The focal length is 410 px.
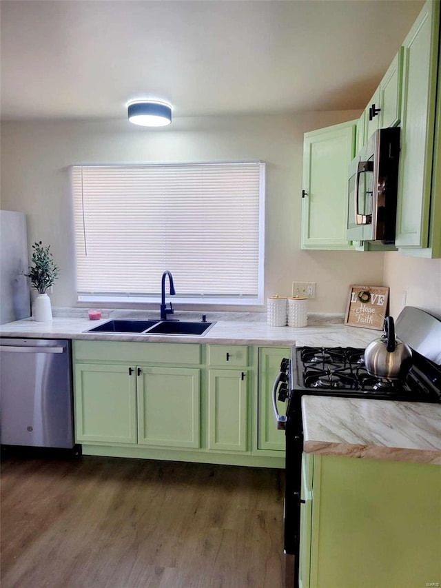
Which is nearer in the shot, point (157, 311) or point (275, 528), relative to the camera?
point (275, 528)

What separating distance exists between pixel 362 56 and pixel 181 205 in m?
1.54

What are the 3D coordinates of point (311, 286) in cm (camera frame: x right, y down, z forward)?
(66, -6, 297)

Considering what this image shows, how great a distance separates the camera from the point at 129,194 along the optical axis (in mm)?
3111

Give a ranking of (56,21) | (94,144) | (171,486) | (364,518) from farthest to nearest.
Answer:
(94,144) → (171,486) → (56,21) → (364,518)

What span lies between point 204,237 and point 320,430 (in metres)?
2.07

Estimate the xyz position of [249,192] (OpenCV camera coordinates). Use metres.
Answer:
(0.21, -0.74, 2.98)

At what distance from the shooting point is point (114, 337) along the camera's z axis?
2.57m

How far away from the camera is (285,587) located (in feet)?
5.63

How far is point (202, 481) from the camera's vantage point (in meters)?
2.52

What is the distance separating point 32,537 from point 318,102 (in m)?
2.97

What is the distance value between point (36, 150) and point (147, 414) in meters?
2.19

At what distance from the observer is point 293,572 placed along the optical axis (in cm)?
176

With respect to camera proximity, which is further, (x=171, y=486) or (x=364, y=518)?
(x=171, y=486)

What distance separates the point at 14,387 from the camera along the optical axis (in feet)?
8.87

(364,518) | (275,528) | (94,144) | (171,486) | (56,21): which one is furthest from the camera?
(94,144)

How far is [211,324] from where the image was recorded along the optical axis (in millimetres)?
2924

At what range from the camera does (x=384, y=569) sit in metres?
1.18

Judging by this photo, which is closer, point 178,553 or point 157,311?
point 178,553

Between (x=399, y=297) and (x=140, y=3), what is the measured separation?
2.00 m

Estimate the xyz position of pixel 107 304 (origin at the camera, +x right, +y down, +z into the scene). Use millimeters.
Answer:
(-890, 82, 3219)

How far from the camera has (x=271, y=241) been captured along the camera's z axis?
2990mm

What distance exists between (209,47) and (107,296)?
1.98 metres
